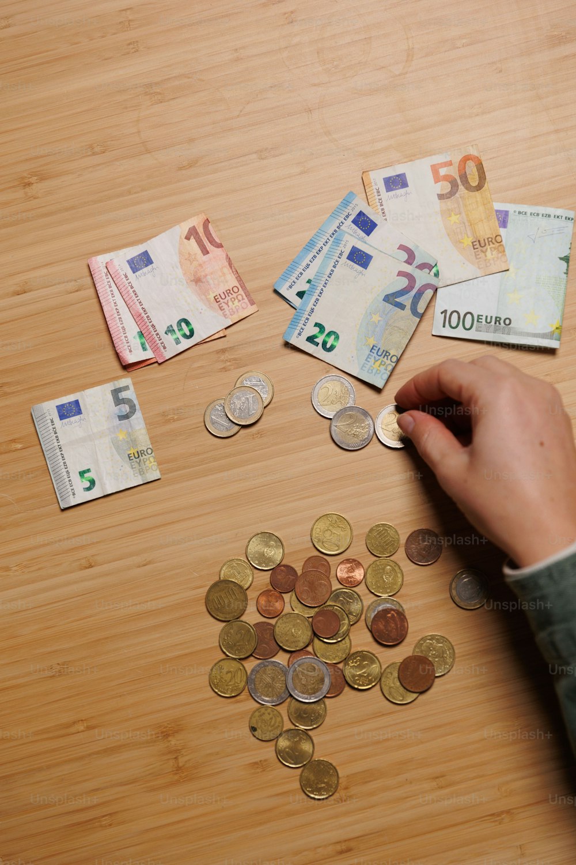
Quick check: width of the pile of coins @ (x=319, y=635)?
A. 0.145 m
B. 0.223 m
A. 0.145 m
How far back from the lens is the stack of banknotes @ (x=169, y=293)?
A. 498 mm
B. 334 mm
A. 498 mm
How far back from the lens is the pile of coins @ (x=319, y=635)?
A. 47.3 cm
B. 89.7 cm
A. 47.3 cm
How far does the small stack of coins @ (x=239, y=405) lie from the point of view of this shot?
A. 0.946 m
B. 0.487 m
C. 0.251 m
B. 0.487 m
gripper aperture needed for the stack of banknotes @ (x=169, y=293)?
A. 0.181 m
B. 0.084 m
B. 0.084 m
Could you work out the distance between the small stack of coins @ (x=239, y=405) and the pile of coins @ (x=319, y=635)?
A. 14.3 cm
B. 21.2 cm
A. 14.3 cm
